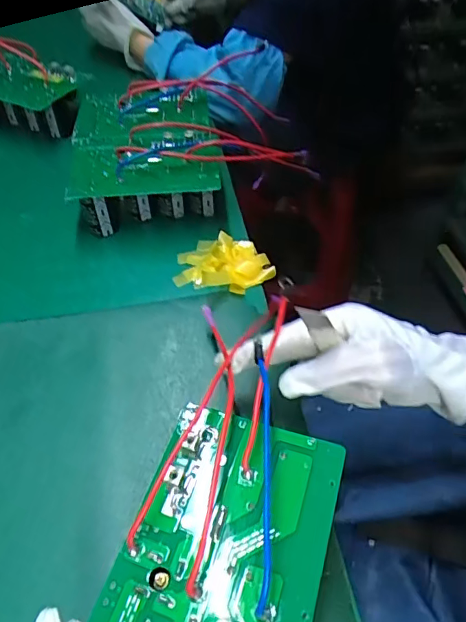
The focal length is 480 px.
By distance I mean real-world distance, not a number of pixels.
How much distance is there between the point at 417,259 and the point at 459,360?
113.6cm

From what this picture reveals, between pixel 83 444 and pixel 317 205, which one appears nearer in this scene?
pixel 83 444

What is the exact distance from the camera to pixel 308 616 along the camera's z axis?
0.823ft

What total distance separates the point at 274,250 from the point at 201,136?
816mm

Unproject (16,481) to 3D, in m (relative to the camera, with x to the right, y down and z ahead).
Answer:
(-0.157, 0.124, 0.351)

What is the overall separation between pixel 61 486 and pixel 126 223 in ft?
0.954

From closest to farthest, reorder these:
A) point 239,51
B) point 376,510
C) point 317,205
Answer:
point 376,510, point 239,51, point 317,205

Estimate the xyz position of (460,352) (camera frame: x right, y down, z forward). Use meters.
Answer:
(0.157, 0.029, 0.332)

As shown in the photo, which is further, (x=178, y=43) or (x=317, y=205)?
(x=317, y=205)

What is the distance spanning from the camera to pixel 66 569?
1.030ft

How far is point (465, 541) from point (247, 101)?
52.7 centimetres

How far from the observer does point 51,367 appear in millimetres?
420

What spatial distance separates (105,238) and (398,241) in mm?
1014

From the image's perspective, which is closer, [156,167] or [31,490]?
[31,490]

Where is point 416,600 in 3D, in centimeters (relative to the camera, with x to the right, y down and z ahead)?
(13.6, 21.4, 35.8)

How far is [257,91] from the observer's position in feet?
2.092

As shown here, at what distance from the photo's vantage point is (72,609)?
0.298 meters

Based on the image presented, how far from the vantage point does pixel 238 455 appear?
12.00 inches

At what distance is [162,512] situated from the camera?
0.938 ft

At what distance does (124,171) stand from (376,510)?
39.6 centimetres

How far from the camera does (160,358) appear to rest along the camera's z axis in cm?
42.6

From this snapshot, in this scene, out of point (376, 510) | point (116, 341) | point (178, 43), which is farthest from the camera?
point (178, 43)

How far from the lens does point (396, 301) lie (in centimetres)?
145.8
